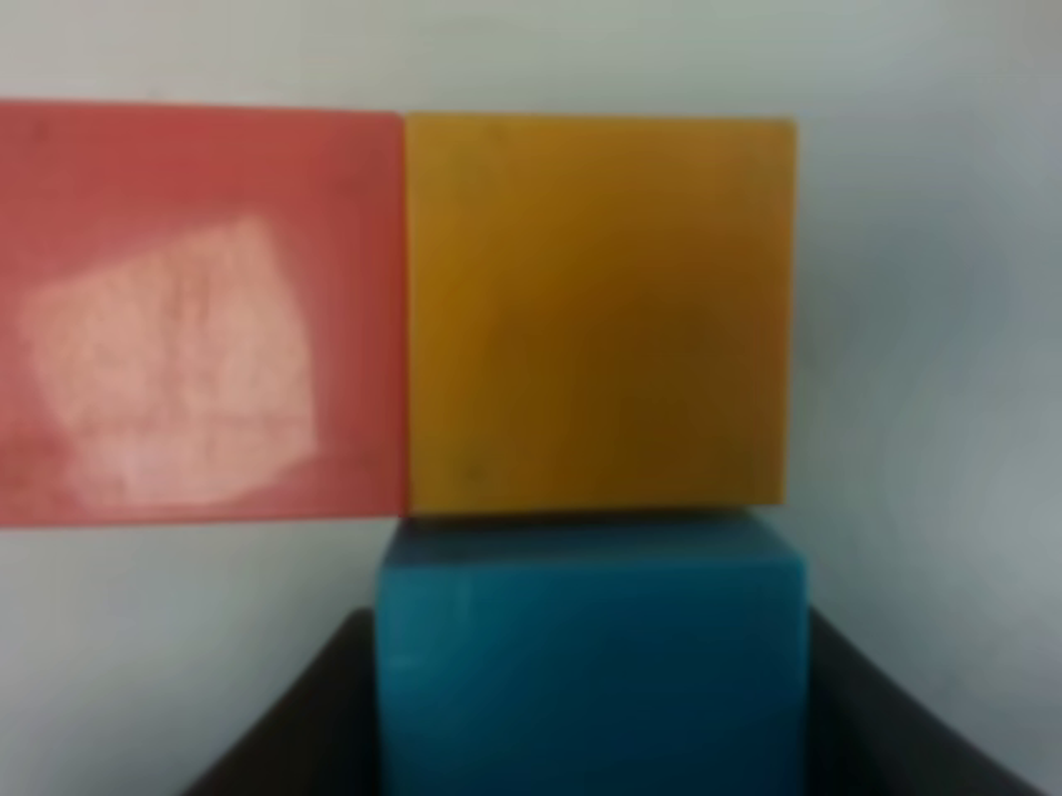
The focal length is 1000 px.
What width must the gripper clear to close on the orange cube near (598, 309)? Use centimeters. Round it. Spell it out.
Four centimetres.
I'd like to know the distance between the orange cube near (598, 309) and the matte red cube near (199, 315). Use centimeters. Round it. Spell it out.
Four centimetres.
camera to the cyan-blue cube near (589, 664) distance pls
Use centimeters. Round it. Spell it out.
Ten centimetres.
